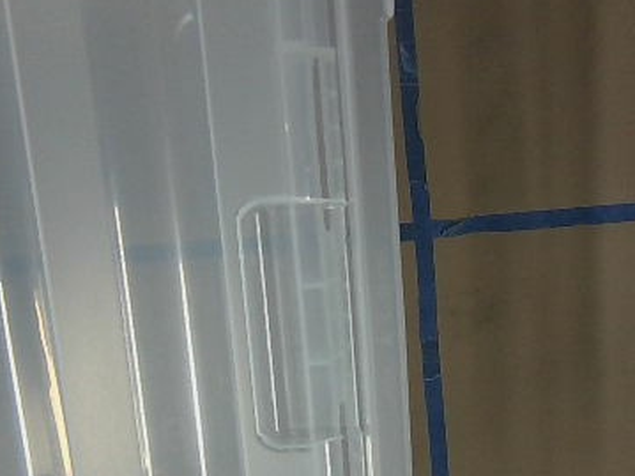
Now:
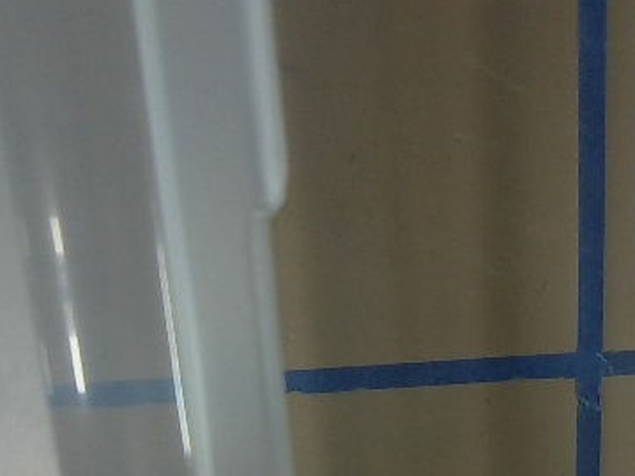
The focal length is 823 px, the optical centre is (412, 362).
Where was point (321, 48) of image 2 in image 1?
out of view
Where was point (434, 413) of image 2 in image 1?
out of view
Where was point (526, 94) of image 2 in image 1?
out of view
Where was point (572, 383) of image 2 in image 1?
out of view
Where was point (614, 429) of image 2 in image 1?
out of view
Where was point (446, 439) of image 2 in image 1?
out of view
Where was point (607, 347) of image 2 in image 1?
out of view
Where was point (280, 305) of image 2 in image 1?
out of view
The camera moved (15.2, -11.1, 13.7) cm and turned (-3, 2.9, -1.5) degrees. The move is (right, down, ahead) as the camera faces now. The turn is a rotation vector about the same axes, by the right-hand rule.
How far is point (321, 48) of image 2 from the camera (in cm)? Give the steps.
Same point in image 1: out of view, so can't triangulate
Depth by eye ≈ 28.4 cm
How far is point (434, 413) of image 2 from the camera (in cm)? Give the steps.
Same point in image 1: out of view, so can't triangulate
Depth by eye ≈ 32.3 cm
